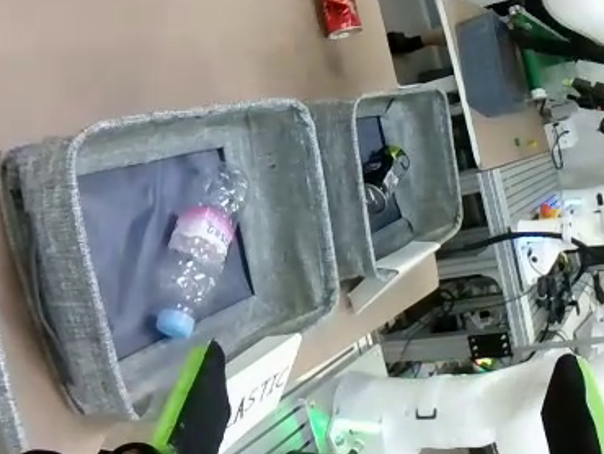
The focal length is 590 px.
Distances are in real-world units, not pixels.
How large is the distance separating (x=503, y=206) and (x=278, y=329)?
1.411 meters

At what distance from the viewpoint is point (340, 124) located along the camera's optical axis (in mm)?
649

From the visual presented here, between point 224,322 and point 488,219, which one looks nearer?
point 224,322

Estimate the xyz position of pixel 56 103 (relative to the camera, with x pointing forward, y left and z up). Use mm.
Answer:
(477, 214, 105)

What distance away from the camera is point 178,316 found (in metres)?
0.500

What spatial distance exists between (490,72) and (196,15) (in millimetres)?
1299

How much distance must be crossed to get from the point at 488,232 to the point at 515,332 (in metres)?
0.339

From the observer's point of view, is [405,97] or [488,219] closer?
[405,97]

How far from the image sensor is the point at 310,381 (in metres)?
0.917

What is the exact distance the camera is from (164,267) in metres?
0.545

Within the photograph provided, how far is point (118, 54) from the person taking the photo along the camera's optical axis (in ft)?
1.757

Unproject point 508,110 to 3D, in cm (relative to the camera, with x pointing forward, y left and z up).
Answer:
(181.1, -66.5, 37.9)

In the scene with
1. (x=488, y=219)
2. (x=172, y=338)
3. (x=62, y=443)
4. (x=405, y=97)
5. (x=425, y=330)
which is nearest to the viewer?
(x=62, y=443)

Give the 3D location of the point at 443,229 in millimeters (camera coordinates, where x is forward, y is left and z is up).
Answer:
(884, -214, -4)

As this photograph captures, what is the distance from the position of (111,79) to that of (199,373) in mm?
459

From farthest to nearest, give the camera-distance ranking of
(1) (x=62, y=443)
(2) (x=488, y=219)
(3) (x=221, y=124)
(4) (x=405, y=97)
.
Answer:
(2) (x=488, y=219) → (4) (x=405, y=97) → (3) (x=221, y=124) → (1) (x=62, y=443)

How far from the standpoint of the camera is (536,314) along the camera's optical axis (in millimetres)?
1907

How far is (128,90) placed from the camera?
0.542 metres

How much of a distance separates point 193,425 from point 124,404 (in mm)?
294

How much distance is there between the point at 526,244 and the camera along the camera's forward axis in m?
1.797

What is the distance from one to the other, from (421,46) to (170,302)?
272.2 centimetres

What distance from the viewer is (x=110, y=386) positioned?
39.1cm

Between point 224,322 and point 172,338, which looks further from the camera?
point 224,322
